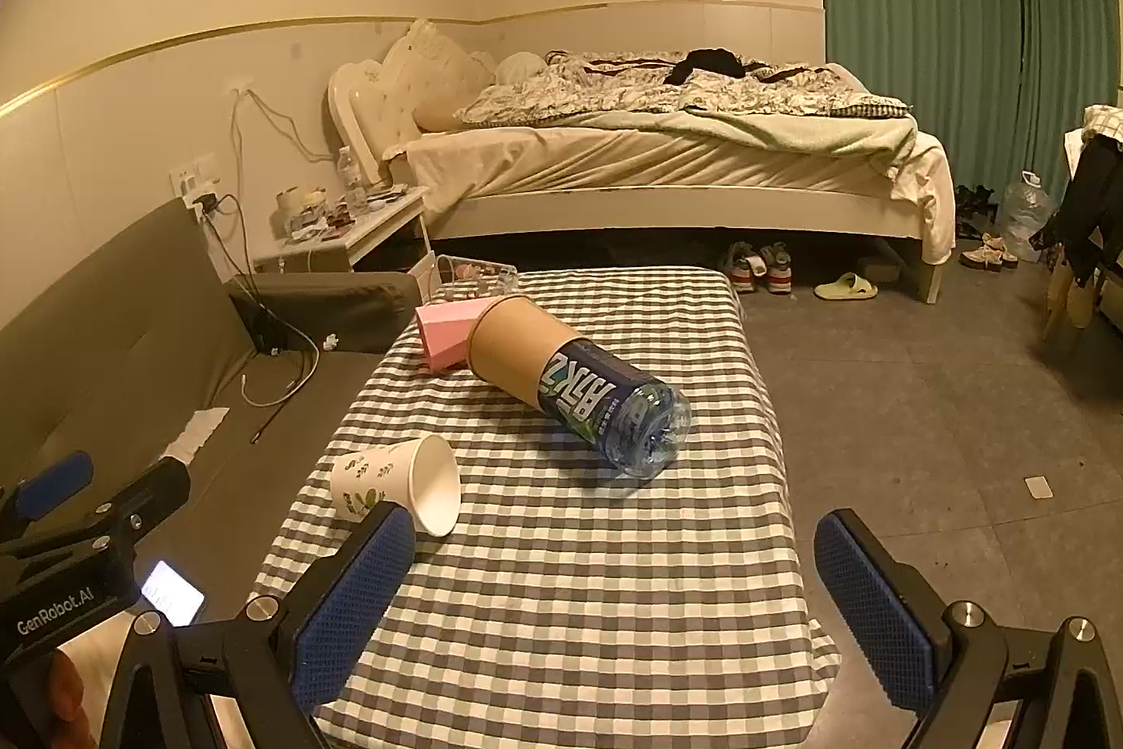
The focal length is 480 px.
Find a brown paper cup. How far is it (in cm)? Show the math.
Pixel: (515, 336)
Edge pixels: (495, 385), (540, 308)
Span in the image = √((540 − 495)² + (385 − 308)²) = 89 px
True span ≈ 7.7 cm
Distance from the camera = focal length × true span / span in the image = 480 × 7.7 / 89 = 41.5 cm
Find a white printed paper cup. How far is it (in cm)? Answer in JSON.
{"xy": [415, 473], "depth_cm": 30.4}
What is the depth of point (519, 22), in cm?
231.6
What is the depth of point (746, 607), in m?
0.261
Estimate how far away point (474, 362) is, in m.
0.419
